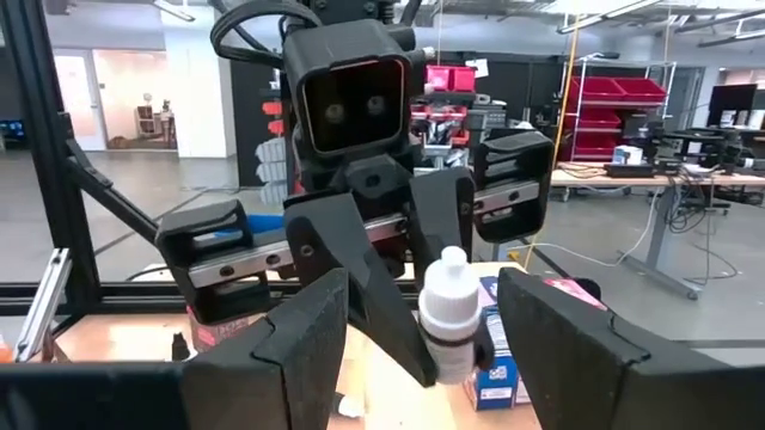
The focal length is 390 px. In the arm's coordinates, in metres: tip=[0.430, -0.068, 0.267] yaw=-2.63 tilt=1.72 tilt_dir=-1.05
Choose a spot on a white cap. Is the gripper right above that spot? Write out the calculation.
White cap: at (448, 277)
Going straight down, the gripper lands at: (420, 303)
Gap right in the picture ~ 0.007 m
Gap up in the picture ~ -0.008 m (measured in the arm's xy plane; from this camera angle, the point appears above the landing spot)
Picture right, in the arm's axes = (cos(yaw), sin(yaw)) = (cos(-2.63), sin(-2.63)) = (-0.872, -0.490)
Picture up, in the arm's axes = (-sin(yaw), cos(yaw)) = (0.490, -0.872)
Move = gap right * picture right + gap up * picture up = 0.007 * (-0.872, -0.490) + (-0.008) * (0.490, -0.872) = (-0.010, 0.004) m
New position = tip + move = (0.430, -0.068) + (-0.010, 0.004) = (0.420, -0.064) m
Length of the move = sqrt((-0.010)**2 + 0.004**2) = 0.011 m
Lined up (within 0.02 m)? 0.011 < 0.02, so yes
